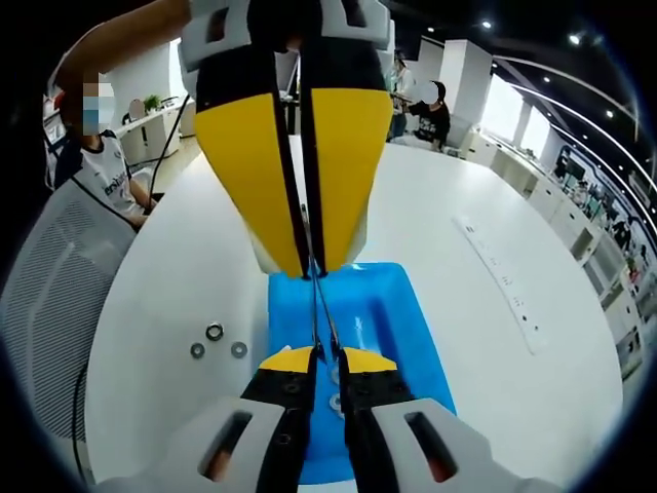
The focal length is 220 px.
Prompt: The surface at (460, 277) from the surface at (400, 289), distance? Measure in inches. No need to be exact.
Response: 6 inches

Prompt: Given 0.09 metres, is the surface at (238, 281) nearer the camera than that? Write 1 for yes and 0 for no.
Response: 0

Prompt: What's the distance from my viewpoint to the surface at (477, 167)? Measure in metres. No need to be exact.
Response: 0.73 metres

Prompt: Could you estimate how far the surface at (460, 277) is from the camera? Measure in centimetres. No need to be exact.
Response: 27 centimetres

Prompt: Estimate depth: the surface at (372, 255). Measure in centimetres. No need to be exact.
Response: 28 centimetres

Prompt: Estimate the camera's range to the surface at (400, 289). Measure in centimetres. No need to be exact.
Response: 19 centimetres

